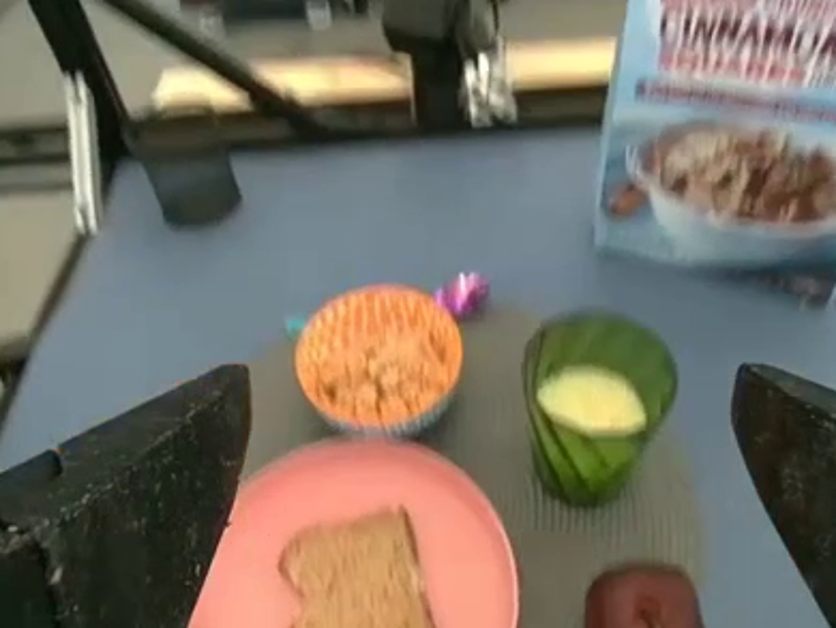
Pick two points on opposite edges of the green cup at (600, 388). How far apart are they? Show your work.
Physical size ≈ 12.0 cm
Edge pixels: (600, 314), (600, 502)
Apparent size = 502 − 314 = 188 px
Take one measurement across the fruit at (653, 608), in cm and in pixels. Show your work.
Physical size ≈ 5.6 cm
Edge pixels: (586, 608), (697, 608)
Apparent size = 697 − 586 = 111 px
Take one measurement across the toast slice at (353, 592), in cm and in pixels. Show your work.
Physical size ≈ 7.3 cm
Edge pixels: (302, 603), (421, 579)
Apparent size = √((421 − 302)² + (603 − 579)²) = 121 px
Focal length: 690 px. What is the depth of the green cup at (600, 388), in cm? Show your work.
Depth = focal length × physical size / apparent size = 690 × 12.0 / 188 = 44.0 cm
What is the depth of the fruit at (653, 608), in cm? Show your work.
Depth = focal length × physical size / apparent size = 690 × 5.6 / 111 = 34.8 cm
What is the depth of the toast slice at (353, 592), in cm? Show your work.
Depth = focal length × physical size / apparent size = 690 × 7.3 / 121 = 41.6 cm
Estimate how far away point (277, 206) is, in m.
0.702
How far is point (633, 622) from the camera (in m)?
0.344
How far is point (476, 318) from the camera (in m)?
0.581
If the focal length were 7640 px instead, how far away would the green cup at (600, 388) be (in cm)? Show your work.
Depth = focal length × physical size / apparent size = 7640 × 12.0 / 188 = 487.7 cm
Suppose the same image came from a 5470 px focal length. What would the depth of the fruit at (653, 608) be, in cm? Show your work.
Depth = focal length × physical size / apparent size = 5470 × 5.6 / 111 = 276.0 cm
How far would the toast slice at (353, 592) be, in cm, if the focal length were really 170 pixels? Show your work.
Depth = focal length × physical size / apparent size = 170 × 7.3 / 121 = 10.3 cm
